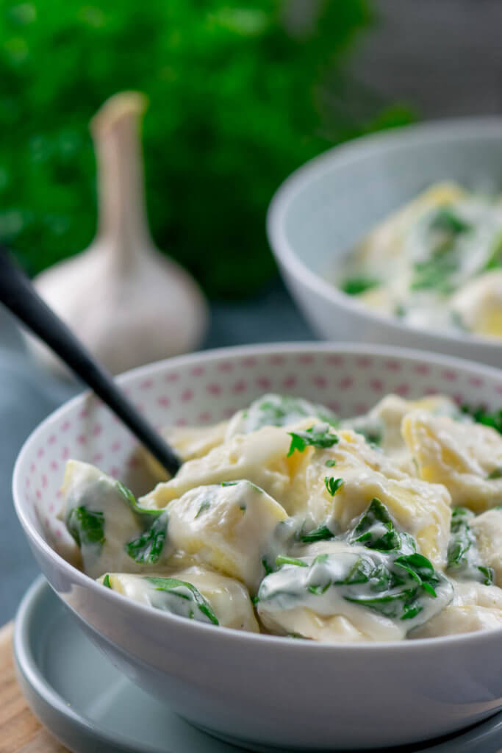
Estimate the camera's range to the tortellini at x=185, y=597. [mm] Digits only.
327
Is the garlic stem nearer to the camera than the chopped parsley at x=312, y=438, or the other way round?
chopped parsley
I want to know how far the garlic bulb at x=123, y=263 is from the tortellini at x=185, y=597. [mm] Digits only.
311
What's the depth of the surface at x=192, y=238 in this frame in mm? Digits only.
693
